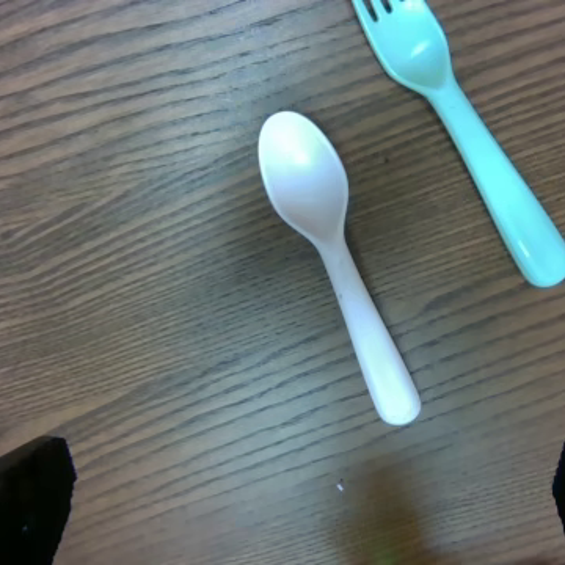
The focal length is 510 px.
gap fingertips the teal fork at pixel (x=402, y=30) (inches): 6.4
gap fingertips the white spoon at pixel (x=305, y=181) (inches): 5.2
